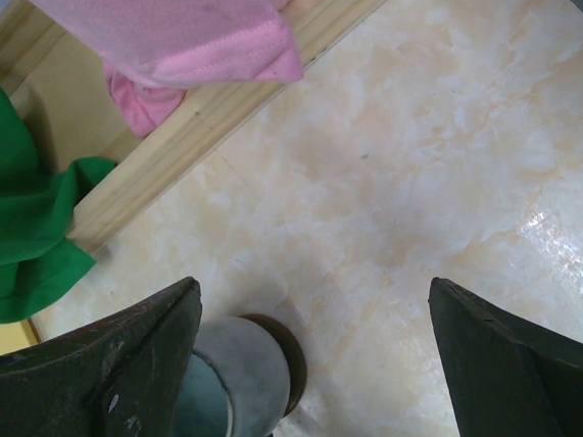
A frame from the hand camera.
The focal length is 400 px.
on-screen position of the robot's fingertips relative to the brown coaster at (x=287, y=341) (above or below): Above
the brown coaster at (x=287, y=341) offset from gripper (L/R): Left: 28 mm
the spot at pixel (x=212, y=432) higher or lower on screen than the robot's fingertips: Lower
